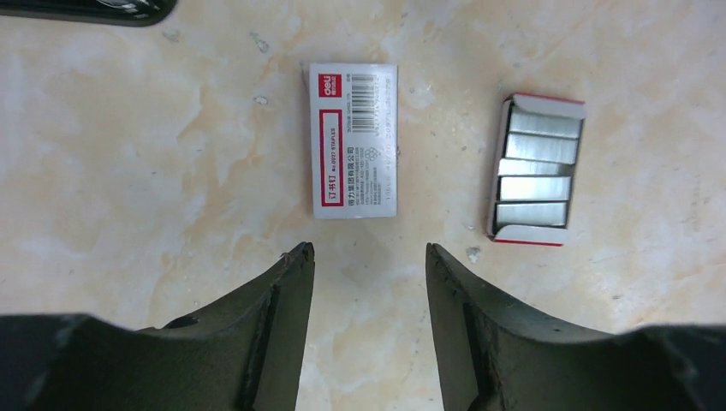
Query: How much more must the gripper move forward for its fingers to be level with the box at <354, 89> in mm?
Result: 63 mm
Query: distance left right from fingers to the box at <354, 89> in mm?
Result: left by 7 mm
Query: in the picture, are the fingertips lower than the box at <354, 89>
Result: yes
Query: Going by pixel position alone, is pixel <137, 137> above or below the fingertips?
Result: above
